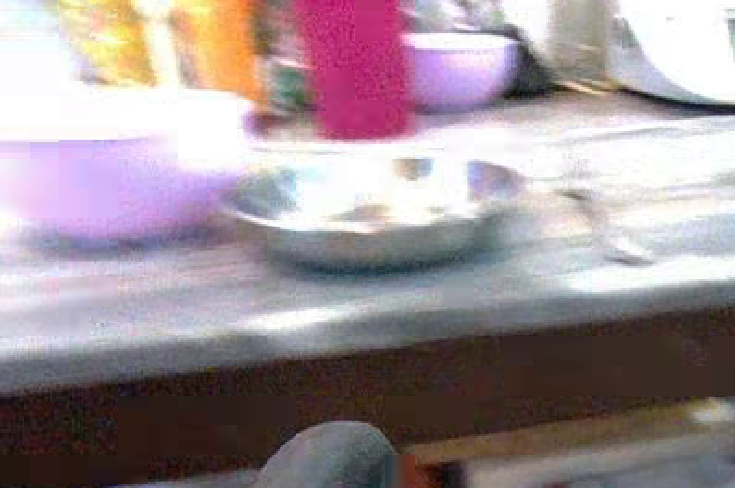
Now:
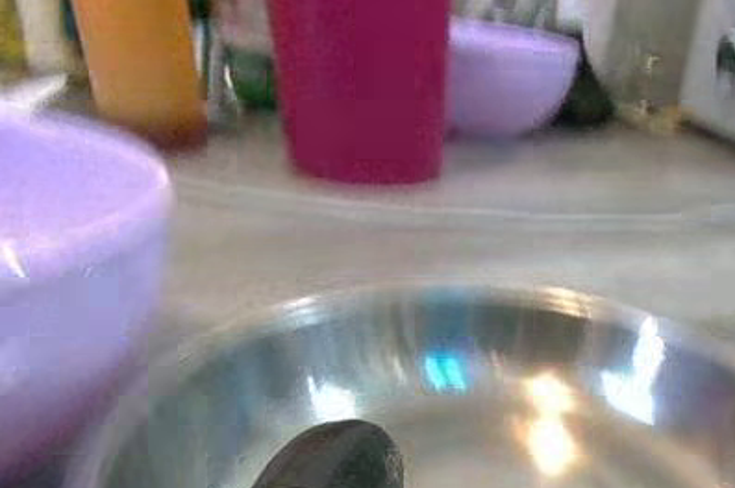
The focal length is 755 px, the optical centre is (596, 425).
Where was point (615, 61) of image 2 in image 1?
[555, 52]
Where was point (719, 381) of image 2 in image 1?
[494, 172]
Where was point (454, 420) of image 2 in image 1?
[371, 202]
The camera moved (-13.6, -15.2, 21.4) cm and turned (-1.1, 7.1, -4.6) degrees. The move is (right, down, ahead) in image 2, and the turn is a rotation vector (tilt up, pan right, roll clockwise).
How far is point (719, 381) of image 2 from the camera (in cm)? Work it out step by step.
Match in image 1: (494, 172)
Lens distortion: small
With the camera's turn undone = (494, 172) rotated by (1.1, -7.1, 4.6) degrees = (418, 138)
Disparity in x = 418 - 719 = -301 px
Pixels from centre = 418 - 596 = -178 px
Depth = (focal length * move right - pixels from centre * move ahead) / disparity = (755 * (-13.6) - (-178) * 21.4) / (-301) = (-10268 - (-3809.2)) / (-301) = -6458.8 / (-301) = 21.5 cm
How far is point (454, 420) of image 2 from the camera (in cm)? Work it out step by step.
Match in image 1: (371, 202)
Lens distortion: small
With the camera's turn undone = (371, 202) rotated by (1.1, -7.1, 4.6) degrees = (284, 154)
Disparity in y = 154 - 420 = -266 px
Pixels from centre = 154 - 425 = -271 px
Depth = (focal length * move down - pixels from centre * move ahead) / disparity = (755 * (-15.2) - (-271) * 21.4) / (-266) = (-11476 - (-5799.4)) / (-266) = -5676.6 / (-266) = 21.3 cm
